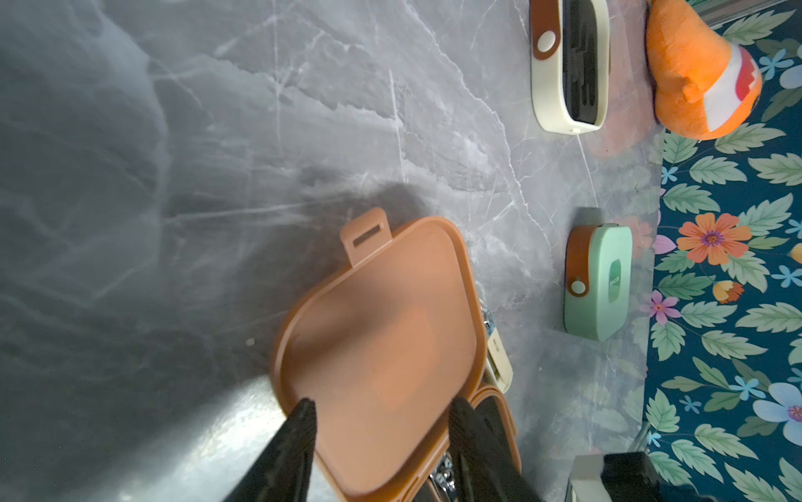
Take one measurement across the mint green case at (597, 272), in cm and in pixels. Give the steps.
True span ≈ 10.2 cm
Edges: (593, 339), (601, 226)
Span in the image = √((601 - 593)² + (339 - 226)²) = 113 px
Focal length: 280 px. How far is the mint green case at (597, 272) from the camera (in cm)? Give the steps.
Distance = focal length × true span / span in the image = 280 × 10.2 / 113 = 25.3 cm
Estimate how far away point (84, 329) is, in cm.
7.8
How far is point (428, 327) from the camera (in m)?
0.15
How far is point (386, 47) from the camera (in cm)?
13.3
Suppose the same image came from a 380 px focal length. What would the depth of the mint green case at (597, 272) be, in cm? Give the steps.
Distance = focal length × true span / span in the image = 380 × 10.2 / 113 = 34.3 cm
